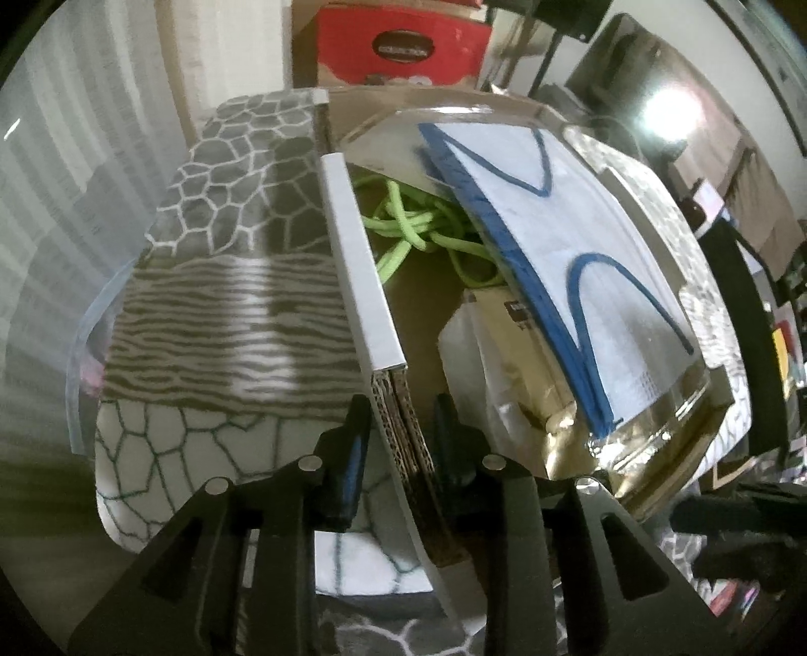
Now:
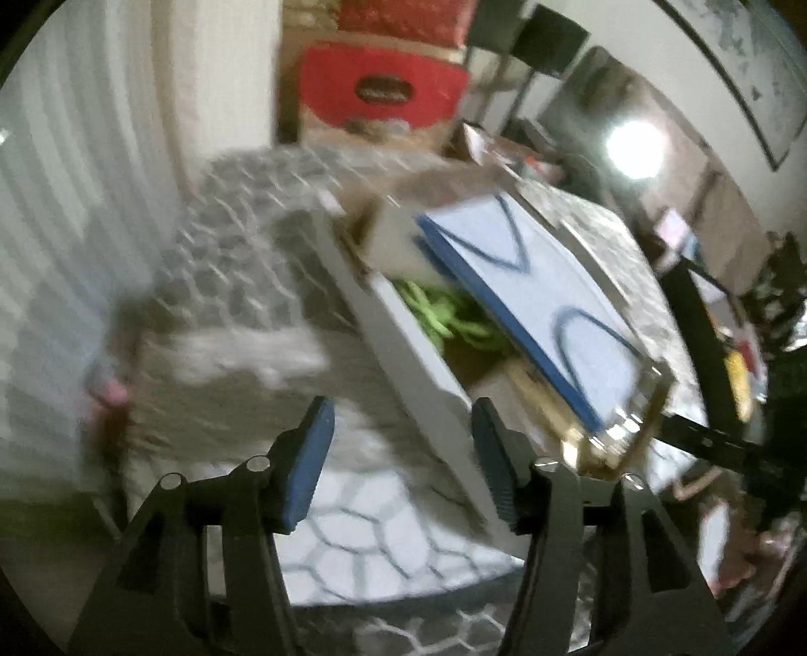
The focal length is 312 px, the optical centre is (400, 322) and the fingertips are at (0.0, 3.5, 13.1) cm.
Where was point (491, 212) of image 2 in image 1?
[518, 136]
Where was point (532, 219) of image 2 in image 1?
[571, 157]
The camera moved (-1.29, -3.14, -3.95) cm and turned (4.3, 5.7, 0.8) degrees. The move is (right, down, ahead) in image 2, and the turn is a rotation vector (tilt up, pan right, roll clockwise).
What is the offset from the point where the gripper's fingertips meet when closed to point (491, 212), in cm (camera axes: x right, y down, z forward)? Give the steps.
Same point in image 1: (518, 136)
Lens distortion: too large to triangulate
Depth ~ 22.5 cm
Right of the camera ~ 7.0 cm
Down from the camera ~ -8.5 cm
From the fingertips = (right, down, depth) - fingertips = (7.0, -8.5, 22.5) - (0.0, 3.5, 13.1) = (7.0, -12.0, 9.4) cm
Between the fingers? no
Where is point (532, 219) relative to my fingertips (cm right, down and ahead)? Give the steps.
Same point in image 1: (571, 157)
Lens distortion: too large to triangulate
Depth ~ 23.5 cm
Right of the camera ~ 11.0 cm
Down from the camera ~ -8.6 cm
From the fingertips = (right, down, depth) - fingertips = (11.0, -8.6, 23.5) - (0.0, 3.5, 13.1) = (11.0, -12.1, 10.4) cm
Between the fingers? no
